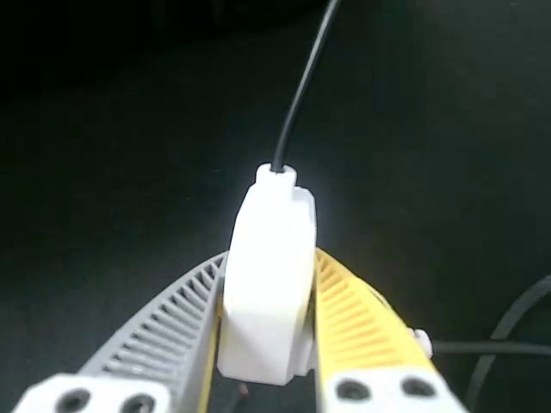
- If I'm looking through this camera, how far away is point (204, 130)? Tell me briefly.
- 21.9 cm, roughly.
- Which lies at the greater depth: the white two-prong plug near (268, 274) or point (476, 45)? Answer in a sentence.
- Point (476, 45) is more distant.
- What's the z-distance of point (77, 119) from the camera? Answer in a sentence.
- Point (77, 119) sits about 23.1 cm away.
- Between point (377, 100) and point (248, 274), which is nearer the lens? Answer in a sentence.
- Point (248, 274) is closer to the camera.
